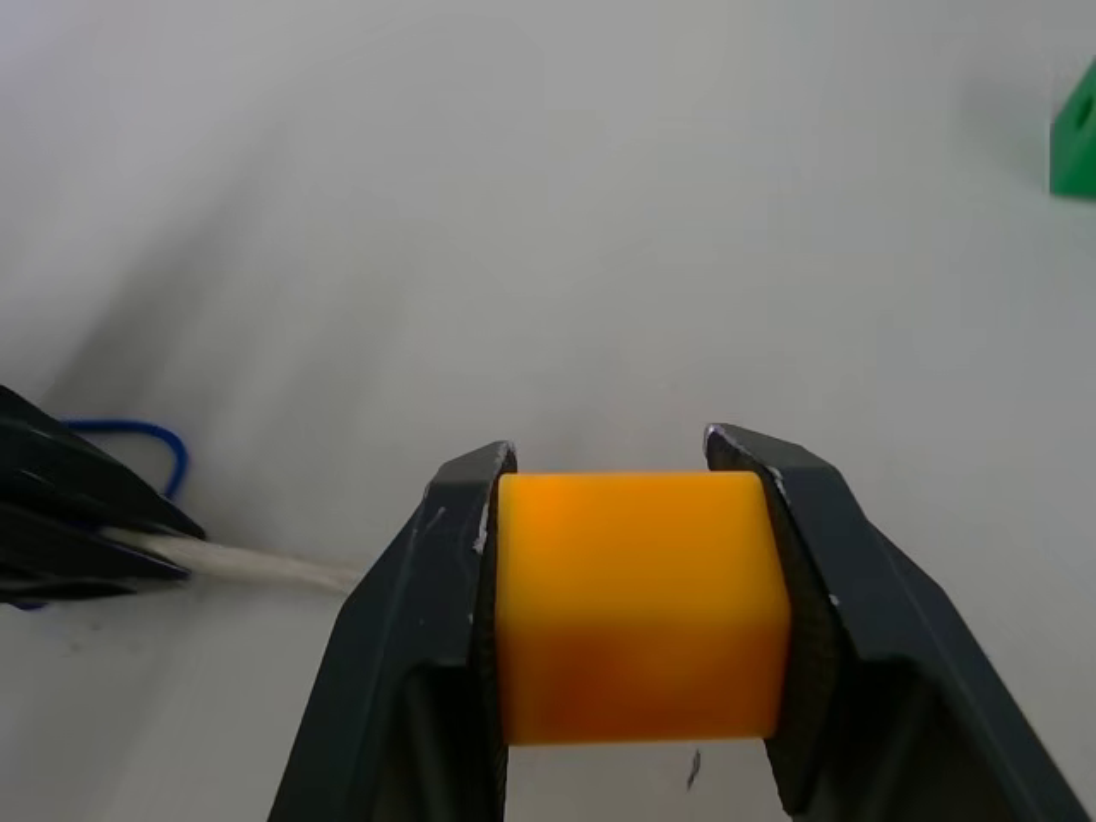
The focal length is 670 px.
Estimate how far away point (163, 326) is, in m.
0.189
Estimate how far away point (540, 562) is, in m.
0.069
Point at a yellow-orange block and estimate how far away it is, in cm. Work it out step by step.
Location: (639, 605)
Edges: (639, 474), (645, 741)
Apparent span = sqrt((645 - 639)^2 + (741 - 474)^2) = 267 px
Real span: about 2.8 cm
Depth = focal length * real span / apparent span = 670 * 2.8 / 267 = 7.0 cm
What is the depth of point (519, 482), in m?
0.076
